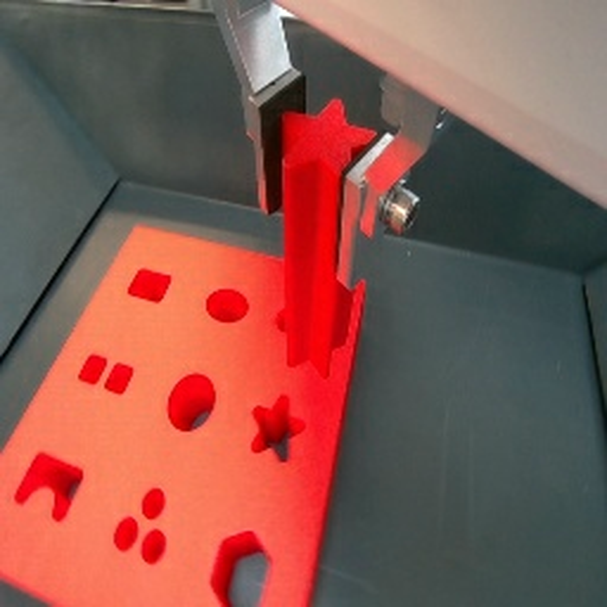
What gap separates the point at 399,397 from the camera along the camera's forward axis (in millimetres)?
317

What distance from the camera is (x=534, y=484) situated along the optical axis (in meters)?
0.278

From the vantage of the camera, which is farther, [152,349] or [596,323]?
[596,323]

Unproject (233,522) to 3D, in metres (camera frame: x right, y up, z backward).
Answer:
(-0.040, -0.103, -0.231)

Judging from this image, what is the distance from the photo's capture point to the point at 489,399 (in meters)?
0.311

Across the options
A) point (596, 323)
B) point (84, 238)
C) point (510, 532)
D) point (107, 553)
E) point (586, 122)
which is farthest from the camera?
point (84, 238)

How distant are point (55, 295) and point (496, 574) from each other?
44.4 cm

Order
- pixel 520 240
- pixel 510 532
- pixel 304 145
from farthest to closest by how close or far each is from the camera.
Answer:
1. pixel 520 240
2. pixel 510 532
3. pixel 304 145

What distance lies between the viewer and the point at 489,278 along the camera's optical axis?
369 millimetres

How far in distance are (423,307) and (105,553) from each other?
29.7 cm

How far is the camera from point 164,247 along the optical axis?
34.6 centimetres

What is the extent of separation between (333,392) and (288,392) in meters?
0.033

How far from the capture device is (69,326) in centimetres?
37.1

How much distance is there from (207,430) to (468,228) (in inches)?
11.33

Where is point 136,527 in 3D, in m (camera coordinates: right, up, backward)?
(-0.105, -0.110, -0.239)

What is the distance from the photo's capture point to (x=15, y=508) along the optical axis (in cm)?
24.3

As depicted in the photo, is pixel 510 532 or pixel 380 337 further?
pixel 380 337

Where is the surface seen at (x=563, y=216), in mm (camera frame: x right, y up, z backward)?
(244, 59, -336)

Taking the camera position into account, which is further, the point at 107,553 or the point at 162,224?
the point at 162,224

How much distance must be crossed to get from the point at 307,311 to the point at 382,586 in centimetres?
17.6

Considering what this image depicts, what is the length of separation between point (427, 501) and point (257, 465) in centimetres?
13.2

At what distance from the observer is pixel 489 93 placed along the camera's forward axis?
65 millimetres

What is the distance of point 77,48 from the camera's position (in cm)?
39.2
